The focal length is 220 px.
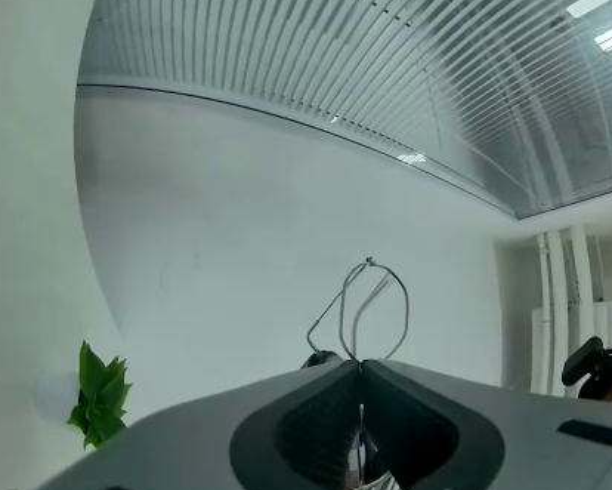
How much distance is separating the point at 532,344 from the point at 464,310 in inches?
28.70

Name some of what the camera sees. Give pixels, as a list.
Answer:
- wire rims [370, 305]
- plant [98, 397]

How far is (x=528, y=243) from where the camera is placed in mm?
1030

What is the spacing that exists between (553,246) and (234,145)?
1.70 meters

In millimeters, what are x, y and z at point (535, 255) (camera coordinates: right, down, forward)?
(1608, 69, 1049)

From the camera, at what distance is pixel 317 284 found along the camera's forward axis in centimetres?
71.9

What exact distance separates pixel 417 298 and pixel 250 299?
2.145ft

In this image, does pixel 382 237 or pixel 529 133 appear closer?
pixel 529 133

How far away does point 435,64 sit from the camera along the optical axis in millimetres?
290

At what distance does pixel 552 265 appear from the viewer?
2.708ft

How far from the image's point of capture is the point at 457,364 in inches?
33.91

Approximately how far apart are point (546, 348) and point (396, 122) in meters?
1.61

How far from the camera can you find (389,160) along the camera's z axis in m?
0.58

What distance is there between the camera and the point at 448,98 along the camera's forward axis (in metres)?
0.35

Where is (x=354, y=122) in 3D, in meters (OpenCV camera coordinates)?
(0.102, -0.295, 0.488)

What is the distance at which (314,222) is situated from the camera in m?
0.75

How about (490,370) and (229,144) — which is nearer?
(229,144)

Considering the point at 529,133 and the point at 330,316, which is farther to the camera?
the point at 330,316
